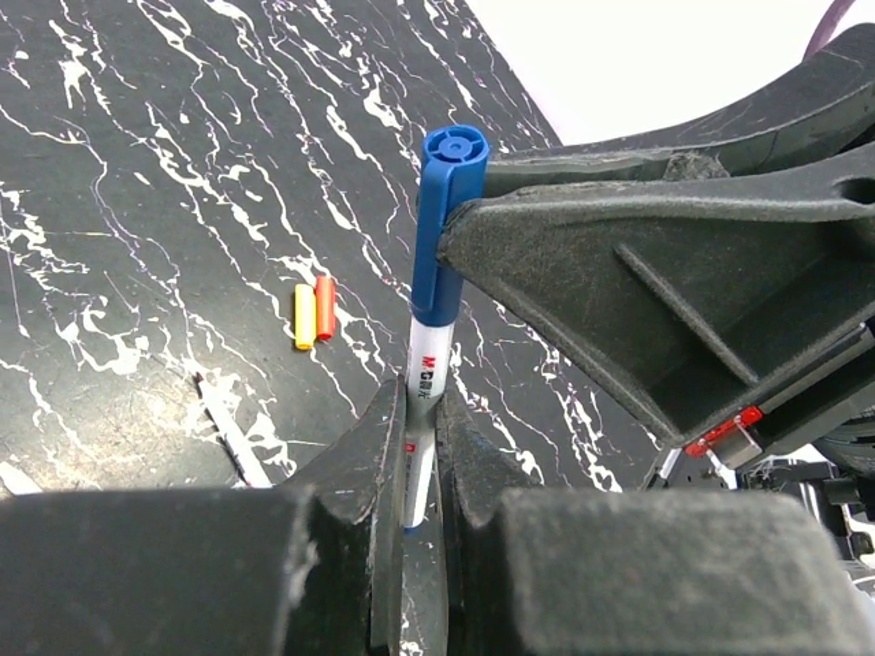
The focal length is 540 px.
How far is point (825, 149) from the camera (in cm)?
12.5
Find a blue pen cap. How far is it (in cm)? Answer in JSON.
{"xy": [454, 151], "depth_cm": 10.0}
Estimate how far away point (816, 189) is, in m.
0.102
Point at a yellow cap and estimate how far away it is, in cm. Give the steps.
Location: (305, 297)
Edge pixels: (305, 284), (305, 349)
Span in the image = 349 - 284 = 65 px
Physical span ~ 4.3 cm
Depth = focal length * physical span / span in the image = 540 * 4.3 / 65 = 35.7 cm
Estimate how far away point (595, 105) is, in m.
0.628
